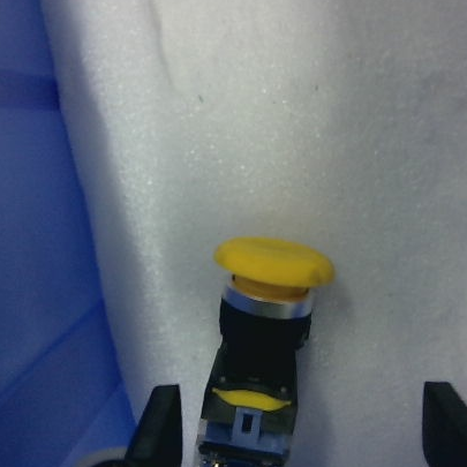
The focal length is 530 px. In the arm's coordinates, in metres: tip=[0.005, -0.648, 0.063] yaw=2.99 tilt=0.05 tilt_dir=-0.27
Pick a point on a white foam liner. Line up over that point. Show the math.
White foam liner: at (405, 168)
Where the gripper would land: (299, 401)
Offset right in the image ≈ 0.038 m
Offset up in the image ≈ 0.071 m
Image right, in the arm's axes = (cos(yaw), sin(yaw)) = (cos(2.99), sin(2.99)) = (-0.989, 0.151)
Image up, in the arm's axes = (-sin(yaw), cos(yaw)) = (-0.151, -0.989)
Move = offset right * image right + offset up * image up = 0.038 * (-0.989, 0.151) + 0.071 * (-0.151, -0.989) = (-0.048, -0.064) m
Goal = tip + move = (0.005, -0.648) + (-0.048, -0.064) = (-0.043, -0.712) m
Distance to move = sqrt((-0.048)^2 + (-0.064)^2) = 0.080 m
Lined up to begin with (within 0.02 m)? 0.080 >= 0.02, so no
